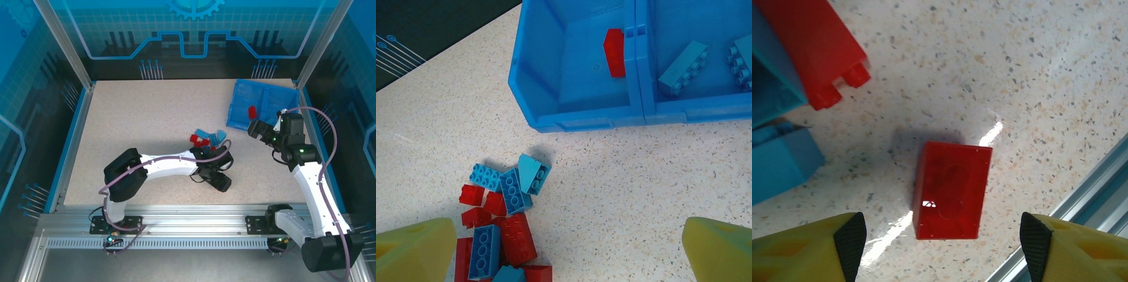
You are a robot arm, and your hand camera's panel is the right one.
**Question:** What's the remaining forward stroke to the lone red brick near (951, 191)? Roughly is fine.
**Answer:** 2 cm

